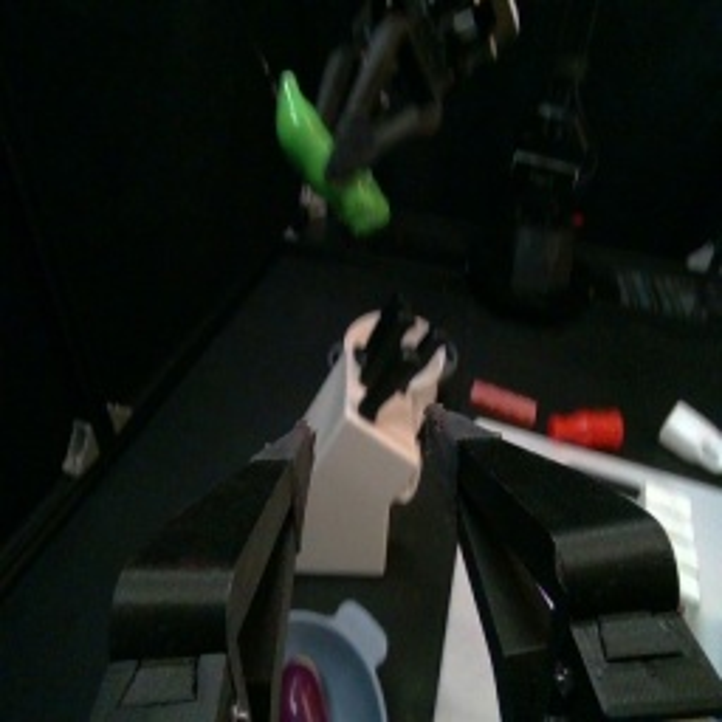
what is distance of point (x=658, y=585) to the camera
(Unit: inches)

3

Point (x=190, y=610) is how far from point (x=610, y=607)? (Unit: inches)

3

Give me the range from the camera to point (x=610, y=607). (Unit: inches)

3

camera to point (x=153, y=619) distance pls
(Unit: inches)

3

